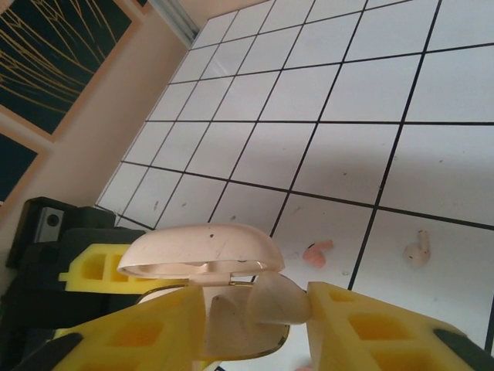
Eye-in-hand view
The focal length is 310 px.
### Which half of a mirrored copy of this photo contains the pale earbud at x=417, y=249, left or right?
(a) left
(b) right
a

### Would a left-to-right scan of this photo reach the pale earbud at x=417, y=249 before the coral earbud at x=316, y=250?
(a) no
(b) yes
a

